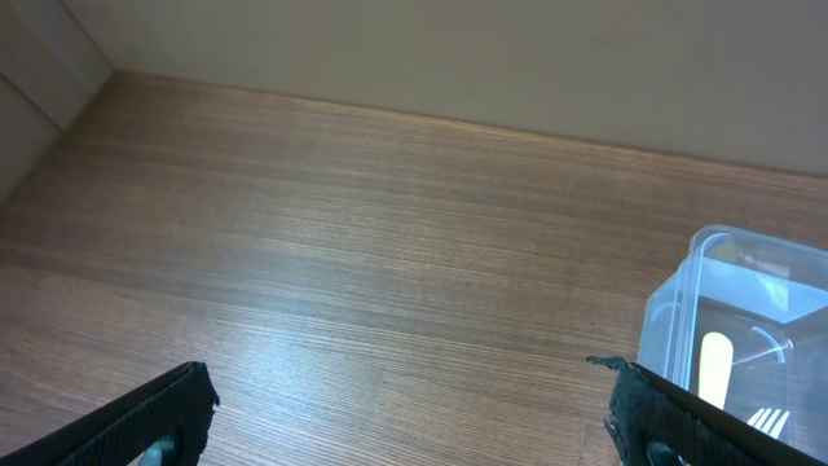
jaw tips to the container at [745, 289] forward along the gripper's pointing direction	0.202m
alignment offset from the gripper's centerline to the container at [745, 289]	right by 0.259m, down by 0.109m
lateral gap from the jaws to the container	right by 0.259m
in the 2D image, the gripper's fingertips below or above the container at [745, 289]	below
